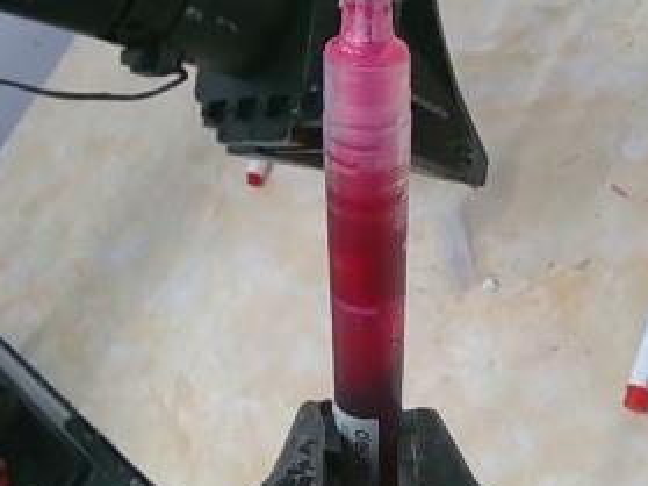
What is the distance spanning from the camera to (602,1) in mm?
432

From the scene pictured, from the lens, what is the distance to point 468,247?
1.349 ft

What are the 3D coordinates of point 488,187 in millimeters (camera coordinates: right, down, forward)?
(77, -26, 421)

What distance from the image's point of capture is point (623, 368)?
33.4 centimetres

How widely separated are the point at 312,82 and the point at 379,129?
0.21m

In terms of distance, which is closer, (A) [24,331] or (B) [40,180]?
(A) [24,331]

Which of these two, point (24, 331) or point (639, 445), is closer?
point (639, 445)

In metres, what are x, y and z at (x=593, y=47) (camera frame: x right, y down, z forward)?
(0.126, -0.091, 0.421)

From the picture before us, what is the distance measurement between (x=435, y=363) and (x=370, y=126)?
303mm

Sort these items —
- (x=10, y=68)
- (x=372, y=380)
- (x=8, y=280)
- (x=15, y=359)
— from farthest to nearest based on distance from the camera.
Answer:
(x=10, y=68) > (x=8, y=280) > (x=15, y=359) > (x=372, y=380)

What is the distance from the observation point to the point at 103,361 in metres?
0.55

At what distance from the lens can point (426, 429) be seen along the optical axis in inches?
5.21

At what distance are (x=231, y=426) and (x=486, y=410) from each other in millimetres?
145

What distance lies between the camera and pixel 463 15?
491 millimetres

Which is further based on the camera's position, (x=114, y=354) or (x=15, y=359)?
(x=15, y=359)

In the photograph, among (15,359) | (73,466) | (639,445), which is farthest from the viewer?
(15,359)

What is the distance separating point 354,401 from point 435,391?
269mm

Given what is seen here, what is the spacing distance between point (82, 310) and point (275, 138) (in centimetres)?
30.5

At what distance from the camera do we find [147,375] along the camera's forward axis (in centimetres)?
51.4

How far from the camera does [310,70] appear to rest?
309 mm

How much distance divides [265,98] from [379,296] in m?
0.22

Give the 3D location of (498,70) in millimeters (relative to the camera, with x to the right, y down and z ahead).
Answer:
(87, -85, 454)

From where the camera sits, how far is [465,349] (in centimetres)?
38.5
